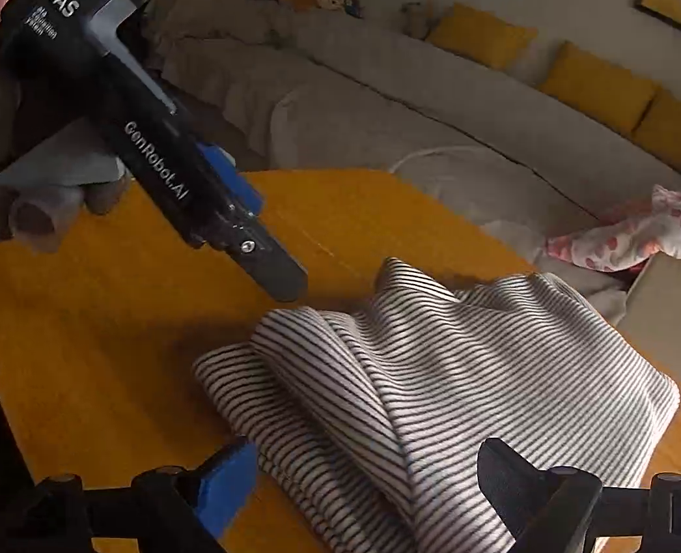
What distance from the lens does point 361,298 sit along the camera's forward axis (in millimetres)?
358

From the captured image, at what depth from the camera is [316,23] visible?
2.197m

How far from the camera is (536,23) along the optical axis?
1.676 meters

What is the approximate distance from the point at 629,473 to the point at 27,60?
13.49 inches

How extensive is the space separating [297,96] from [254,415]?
1399 millimetres

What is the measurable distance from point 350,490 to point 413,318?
11.2 cm

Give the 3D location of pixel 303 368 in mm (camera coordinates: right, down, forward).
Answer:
(-16, 39, 207)

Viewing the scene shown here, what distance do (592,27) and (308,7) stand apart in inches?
55.11

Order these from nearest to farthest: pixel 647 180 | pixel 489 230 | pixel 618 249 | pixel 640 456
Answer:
1. pixel 640 456
2. pixel 618 249
3. pixel 489 230
4. pixel 647 180

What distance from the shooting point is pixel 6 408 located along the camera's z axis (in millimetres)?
181

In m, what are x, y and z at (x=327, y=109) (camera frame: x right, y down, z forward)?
(-0.043, -0.495, 1.384)

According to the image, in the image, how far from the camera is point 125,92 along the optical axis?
0.139 metres

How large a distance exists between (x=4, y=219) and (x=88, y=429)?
0.100 metres

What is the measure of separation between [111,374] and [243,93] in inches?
61.04

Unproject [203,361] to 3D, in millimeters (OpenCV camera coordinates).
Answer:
(-68, 40, 230)

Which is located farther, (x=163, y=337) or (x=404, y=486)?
(x=163, y=337)

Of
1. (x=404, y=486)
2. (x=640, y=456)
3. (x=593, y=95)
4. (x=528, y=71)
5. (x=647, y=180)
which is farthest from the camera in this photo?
(x=528, y=71)

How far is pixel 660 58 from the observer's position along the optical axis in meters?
1.358

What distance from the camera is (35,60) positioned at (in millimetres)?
131

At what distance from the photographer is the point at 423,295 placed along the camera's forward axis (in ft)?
0.966

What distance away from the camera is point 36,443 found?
0.569ft

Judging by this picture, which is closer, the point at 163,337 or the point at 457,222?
the point at 163,337
